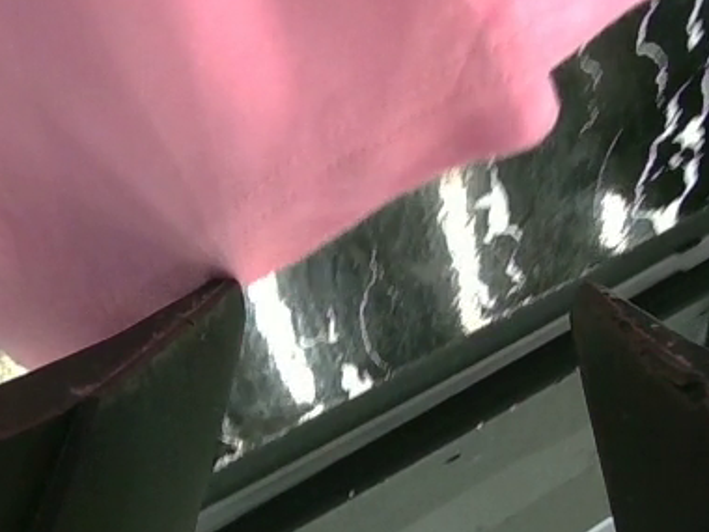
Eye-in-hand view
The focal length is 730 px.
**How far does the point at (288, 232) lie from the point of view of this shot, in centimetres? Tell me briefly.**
Seen from the camera, the point at (288, 232) lies at a depth of 14.9cm.

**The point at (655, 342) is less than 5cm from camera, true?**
No

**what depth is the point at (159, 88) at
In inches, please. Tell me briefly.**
The depth of the point at (159, 88) is 4.7in.

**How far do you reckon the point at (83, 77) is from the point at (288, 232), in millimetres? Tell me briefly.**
The segment joining the point at (83, 77) and the point at (288, 232) has a length of 50mm.

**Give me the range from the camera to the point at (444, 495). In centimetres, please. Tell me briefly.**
The z-distance from the camera to the point at (444, 495) is 24.5cm.

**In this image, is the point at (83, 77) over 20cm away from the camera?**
No

